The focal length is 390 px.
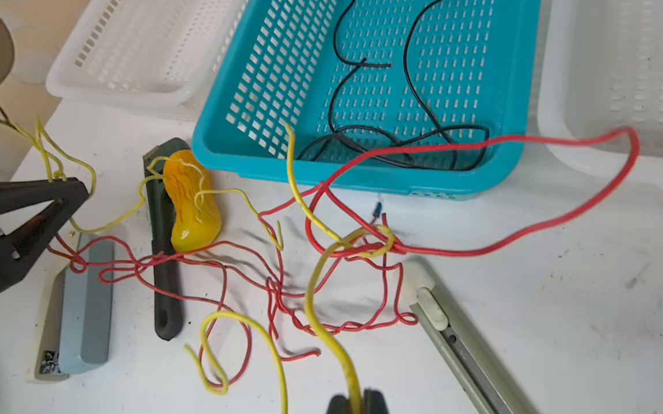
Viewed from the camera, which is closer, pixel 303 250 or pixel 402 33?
pixel 303 250

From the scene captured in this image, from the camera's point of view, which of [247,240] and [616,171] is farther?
[247,240]

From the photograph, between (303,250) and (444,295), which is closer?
(444,295)

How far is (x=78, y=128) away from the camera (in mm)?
621

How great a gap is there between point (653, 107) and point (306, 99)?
0.32 m

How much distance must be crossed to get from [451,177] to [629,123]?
178mm

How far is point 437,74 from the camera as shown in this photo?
1.253 ft

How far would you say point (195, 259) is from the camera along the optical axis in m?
0.42

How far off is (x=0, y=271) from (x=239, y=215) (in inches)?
7.64

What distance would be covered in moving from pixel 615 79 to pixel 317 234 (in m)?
0.28

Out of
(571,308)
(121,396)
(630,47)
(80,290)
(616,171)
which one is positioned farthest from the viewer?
(80,290)

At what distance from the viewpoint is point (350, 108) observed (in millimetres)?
411

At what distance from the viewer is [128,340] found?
423 millimetres

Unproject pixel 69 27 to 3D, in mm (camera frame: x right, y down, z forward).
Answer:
(-474, -308, 728)

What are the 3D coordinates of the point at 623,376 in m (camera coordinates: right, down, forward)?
(0.190, 0.103, 0.242)

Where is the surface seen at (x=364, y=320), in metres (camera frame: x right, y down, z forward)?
(0.029, 0.089, 0.326)

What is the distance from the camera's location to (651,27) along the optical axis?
0.31 meters

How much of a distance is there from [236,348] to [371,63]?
0.31 meters

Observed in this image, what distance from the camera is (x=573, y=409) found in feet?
0.81

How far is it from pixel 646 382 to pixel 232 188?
39.2 centimetres

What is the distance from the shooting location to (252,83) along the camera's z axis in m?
0.37

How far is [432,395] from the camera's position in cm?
28.5

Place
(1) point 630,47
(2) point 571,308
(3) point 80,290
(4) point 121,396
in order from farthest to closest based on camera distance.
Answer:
(3) point 80,290 > (4) point 121,396 > (1) point 630,47 > (2) point 571,308
